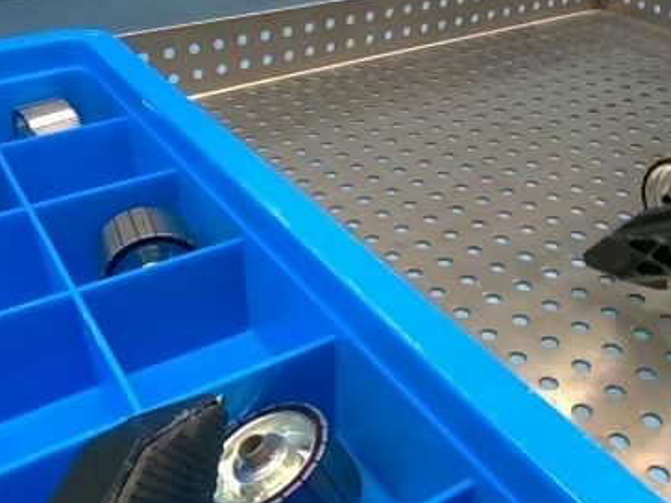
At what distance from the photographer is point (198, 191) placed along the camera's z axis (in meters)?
0.249

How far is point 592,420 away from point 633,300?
0.068 metres

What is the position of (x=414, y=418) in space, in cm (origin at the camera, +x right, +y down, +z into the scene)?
(1.8, 3.8, 15.9)

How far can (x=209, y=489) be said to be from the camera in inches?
3.89

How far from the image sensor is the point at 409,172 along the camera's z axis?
0.356 meters

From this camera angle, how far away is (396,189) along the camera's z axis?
343 mm

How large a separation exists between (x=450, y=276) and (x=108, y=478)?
218 mm

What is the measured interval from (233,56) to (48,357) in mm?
278

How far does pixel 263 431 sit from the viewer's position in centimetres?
17.3

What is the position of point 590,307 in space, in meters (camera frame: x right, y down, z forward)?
(0.094, 0.021, 0.261)

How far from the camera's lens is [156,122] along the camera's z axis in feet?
0.905

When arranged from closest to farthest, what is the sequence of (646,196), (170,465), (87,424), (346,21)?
(170,465), (87,424), (646,196), (346,21)

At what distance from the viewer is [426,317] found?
0.530ft

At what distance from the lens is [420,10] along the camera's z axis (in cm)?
50.0

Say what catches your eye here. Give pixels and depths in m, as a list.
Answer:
- roller (280, 481): 0.157 m

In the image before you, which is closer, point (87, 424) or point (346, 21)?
point (87, 424)

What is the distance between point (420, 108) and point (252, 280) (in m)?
0.227

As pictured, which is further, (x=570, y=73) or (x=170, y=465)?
(x=570, y=73)
